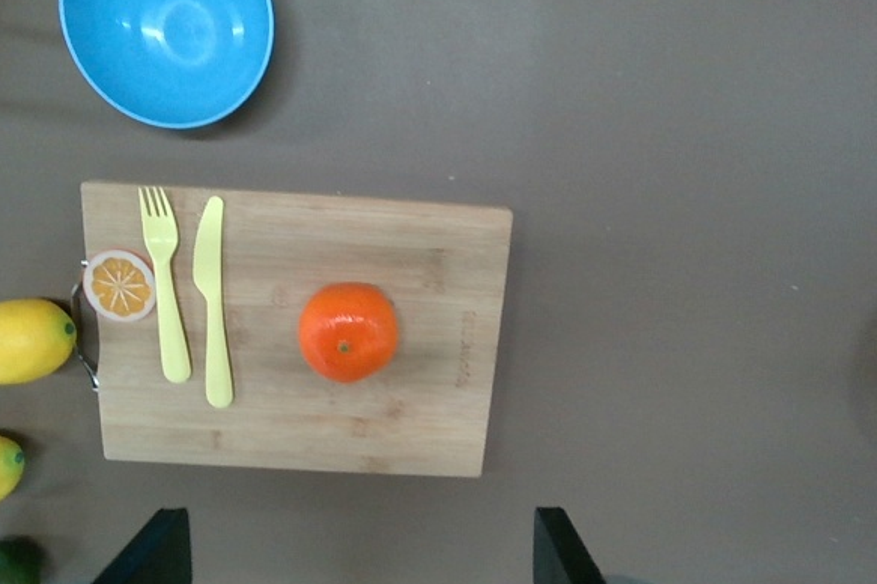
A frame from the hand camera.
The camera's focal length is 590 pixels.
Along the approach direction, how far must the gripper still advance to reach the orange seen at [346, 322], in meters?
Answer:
0.256 m
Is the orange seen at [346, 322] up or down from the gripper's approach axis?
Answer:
up
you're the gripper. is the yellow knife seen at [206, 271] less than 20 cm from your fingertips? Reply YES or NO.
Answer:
NO
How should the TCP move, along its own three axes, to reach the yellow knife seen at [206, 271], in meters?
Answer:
0.141 m left; 0.059 m up; 0.296 m forward
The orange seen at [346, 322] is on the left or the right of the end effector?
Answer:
left
